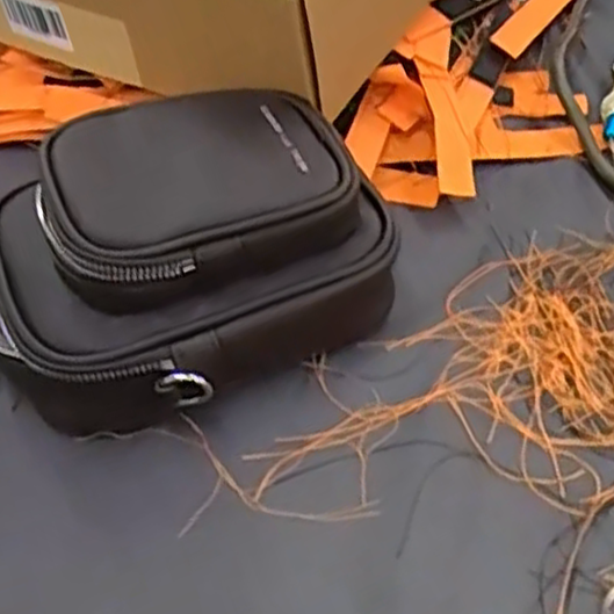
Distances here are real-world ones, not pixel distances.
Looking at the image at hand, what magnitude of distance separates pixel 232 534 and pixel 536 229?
222mm

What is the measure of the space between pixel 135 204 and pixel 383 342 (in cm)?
13.1

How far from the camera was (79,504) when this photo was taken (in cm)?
36.4

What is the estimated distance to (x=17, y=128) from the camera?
49.7 centimetres

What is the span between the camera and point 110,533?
0.36 m

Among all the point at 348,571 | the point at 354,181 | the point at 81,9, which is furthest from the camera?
the point at 81,9

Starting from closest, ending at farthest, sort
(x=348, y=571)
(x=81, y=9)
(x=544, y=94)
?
(x=348, y=571) < (x=81, y=9) < (x=544, y=94)

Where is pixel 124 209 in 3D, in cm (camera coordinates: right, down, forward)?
(-7.6, -4.1, 36.0)

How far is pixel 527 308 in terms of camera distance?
0.42 metres

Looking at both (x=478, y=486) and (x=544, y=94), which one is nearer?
(x=478, y=486)

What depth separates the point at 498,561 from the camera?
1.115 ft

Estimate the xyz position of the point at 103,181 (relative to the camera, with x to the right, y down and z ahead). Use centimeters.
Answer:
(-8.7, -5.4, 37.1)

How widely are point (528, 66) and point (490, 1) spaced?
0.175 ft

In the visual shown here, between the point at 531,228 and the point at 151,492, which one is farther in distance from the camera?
the point at 531,228

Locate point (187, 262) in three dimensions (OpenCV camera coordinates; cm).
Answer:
(-4.8, -1.8, 35.0)

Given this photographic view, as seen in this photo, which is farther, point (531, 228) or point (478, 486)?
point (531, 228)

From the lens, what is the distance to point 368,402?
1.260ft

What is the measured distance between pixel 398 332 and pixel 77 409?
15.0 cm

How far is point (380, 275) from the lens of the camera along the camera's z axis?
388mm

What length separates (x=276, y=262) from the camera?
1.216ft

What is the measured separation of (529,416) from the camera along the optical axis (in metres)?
0.38

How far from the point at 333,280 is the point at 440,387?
68 mm

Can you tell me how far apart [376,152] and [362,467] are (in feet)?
0.61
